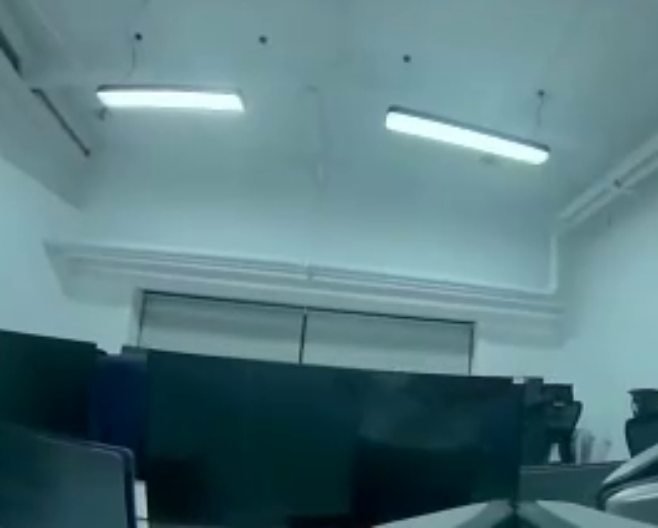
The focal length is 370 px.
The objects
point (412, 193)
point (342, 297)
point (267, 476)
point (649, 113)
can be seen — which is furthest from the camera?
point (412, 193)

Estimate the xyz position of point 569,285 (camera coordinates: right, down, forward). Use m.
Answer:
(2.598, 0.177, 3.586)

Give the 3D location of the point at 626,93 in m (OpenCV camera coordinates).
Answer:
(2.120, -1.477, 2.224)

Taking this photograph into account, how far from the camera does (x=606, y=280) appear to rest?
9.409 feet

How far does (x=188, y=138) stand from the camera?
440.7 centimetres

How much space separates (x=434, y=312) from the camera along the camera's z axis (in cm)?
379.4

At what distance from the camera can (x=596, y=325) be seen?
2927 millimetres

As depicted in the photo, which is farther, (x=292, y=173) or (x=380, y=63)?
(x=292, y=173)

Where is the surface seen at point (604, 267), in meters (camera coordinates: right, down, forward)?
(2.565, -0.041, 2.948)

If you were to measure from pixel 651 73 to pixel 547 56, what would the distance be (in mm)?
810

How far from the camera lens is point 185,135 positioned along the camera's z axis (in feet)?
14.167

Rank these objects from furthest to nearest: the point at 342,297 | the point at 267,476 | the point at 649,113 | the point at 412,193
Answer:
the point at 412,193 → the point at 342,297 → the point at 649,113 → the point at 267,476

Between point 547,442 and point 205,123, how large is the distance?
444.7cm

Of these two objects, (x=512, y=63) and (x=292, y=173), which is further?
(x=292, y=173)

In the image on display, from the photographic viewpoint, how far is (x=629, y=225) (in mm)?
2653

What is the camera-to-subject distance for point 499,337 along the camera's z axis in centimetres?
372.1

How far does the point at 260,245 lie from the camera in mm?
4125

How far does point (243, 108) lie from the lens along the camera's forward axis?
2829 mm

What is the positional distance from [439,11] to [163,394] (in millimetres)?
2684

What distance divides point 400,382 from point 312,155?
385.2 centimetres

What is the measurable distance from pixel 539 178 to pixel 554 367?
7.067 ft

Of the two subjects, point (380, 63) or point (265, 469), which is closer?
point (265, 469)

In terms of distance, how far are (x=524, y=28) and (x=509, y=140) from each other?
31.11 inches
